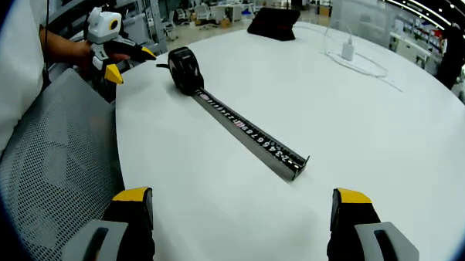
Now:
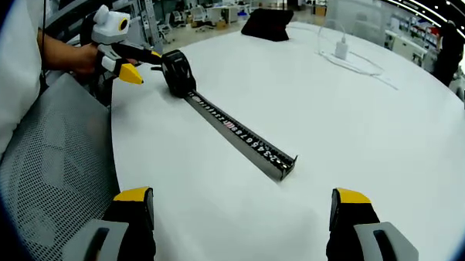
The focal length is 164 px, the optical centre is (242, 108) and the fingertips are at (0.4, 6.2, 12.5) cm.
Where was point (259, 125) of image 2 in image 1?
[268, 124]
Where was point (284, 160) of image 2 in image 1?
[296, 160]
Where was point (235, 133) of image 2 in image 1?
[245, 132]
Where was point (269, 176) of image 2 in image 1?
[281, 176]
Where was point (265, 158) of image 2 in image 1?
[277, 158]
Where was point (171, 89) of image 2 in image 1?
[178, 87]
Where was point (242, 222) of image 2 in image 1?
[242, 221]
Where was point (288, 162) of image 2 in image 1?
[300, 162]
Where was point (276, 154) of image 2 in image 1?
[288, 154]
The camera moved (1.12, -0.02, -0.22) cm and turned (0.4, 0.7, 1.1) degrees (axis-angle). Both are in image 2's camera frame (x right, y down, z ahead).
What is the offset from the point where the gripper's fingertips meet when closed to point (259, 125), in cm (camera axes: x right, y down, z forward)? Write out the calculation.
Match in image 1: (268, 124)
Lens distortion: small
Without the rotation = (268, 124) rotated by (-0.4, -0.7, -1.1) degrees = (266, 125)
Parallax in x = 266 − 259 = 7 px, too small to triangulate
Estimated depth ≈ 23.6 cm
Right of the camera = (x − centre x) × depth / focal length = (259 − 242) × 23.6 / 164 = 2.4 cm
Down from the camera = (y − centre y) × depth / focal length = (125 − 108) × 23.6 / 164 = 2.4 cm
Offset = (right, down, depth) − fingertips = (2.4, 2.4, 23.6) − (0.4, 6.2, 12.5) = (2.0, -3.8, 11.1) cm
Between the fingers? no
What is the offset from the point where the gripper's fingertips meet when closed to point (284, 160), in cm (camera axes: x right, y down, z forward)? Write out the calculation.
Match in image 1: (296, 160)
Lens distortion: too large to triangulate
Estimated depth ≈ 17.0 cm
Right of the camera ≈ 4.6 cm
Down from the camera ≈ 5.7 cm
Offset = (right, down, depth) − fingertips = (4.6, 5.7, 17.0) − (0.4, 6.2, 12.5) = (4.2, -0.5, 4.5) cm
Between the fingers? no
